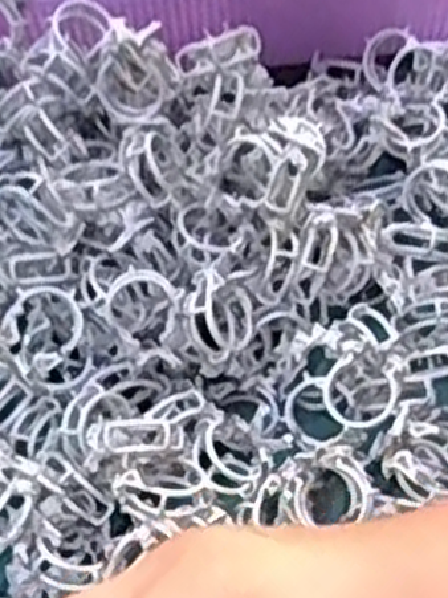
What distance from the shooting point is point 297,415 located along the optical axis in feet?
1.134

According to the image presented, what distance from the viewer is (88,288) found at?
1.108ft

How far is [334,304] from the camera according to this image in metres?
0.356

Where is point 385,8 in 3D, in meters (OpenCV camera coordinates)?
(0.064, -0.114, 0.423)

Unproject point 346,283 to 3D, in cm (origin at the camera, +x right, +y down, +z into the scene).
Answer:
(4.3, -0.5, 35.5)

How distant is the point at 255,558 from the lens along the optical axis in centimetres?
21.3

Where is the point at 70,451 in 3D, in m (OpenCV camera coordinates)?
(-0.048, 0.048, 0.314)

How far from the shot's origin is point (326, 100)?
1.274 feet

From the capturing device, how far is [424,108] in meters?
0.396

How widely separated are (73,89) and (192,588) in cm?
21.1

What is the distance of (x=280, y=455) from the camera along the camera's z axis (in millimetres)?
327

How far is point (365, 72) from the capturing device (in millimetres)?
424

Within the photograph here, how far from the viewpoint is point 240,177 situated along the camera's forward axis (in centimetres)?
35.9
